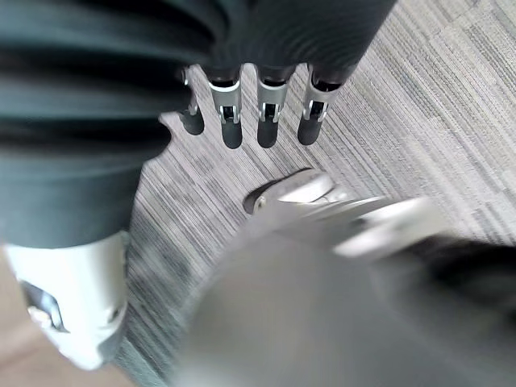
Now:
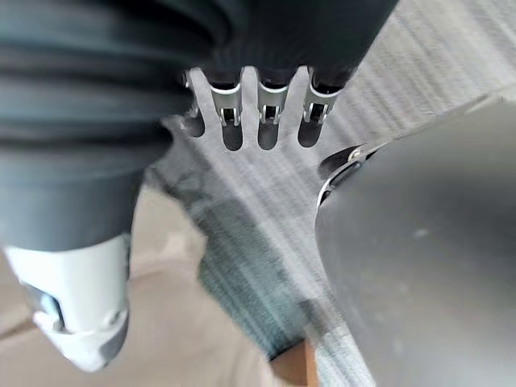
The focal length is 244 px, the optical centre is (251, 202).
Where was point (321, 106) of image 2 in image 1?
on the gripper
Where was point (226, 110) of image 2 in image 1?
on the gripper
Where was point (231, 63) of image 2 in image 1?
on the gripper
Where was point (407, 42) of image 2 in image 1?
[293, 96]
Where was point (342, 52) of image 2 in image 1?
on the gripper
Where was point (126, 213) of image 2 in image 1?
on the gripper
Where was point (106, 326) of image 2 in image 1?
on the gripper
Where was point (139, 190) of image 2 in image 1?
on the gripper
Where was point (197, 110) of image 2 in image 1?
on the gripper
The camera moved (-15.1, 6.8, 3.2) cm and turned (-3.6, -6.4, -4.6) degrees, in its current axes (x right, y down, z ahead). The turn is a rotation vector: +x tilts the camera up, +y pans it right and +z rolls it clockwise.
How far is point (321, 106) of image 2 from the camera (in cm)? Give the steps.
Match in image 1: it moves with the camera, so can't triangulate
Estimated depth ~ 12.8 cm
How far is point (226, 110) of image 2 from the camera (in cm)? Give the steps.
Match in image 1: it moves with the camera, so can't triangulate
Estimated depth ~ 14.5 cm
